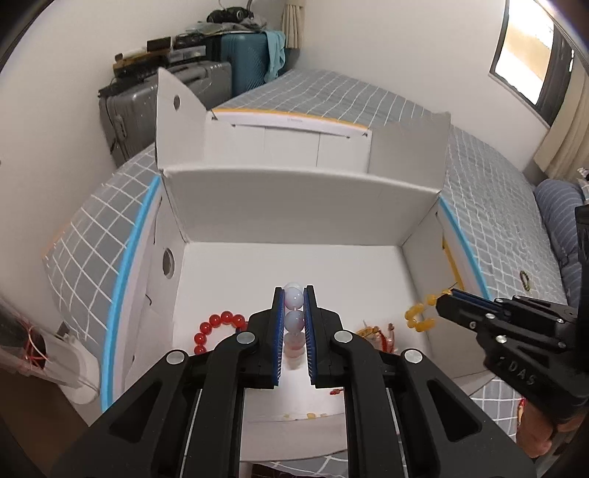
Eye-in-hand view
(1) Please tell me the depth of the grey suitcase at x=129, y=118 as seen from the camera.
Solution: Roughly 42.1 cm.
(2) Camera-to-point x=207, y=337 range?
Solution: Roughly 22.0 cm.
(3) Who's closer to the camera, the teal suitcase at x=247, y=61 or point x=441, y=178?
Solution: Point x=441, y=178.
